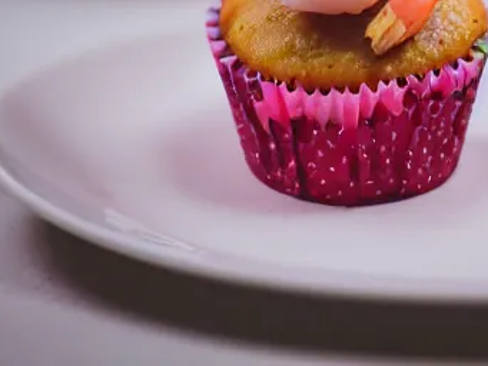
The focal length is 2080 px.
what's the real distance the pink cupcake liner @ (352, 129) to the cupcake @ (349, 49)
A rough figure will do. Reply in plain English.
About 18 millimetres.
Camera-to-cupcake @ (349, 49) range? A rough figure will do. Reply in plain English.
445 millimetres, roughly.
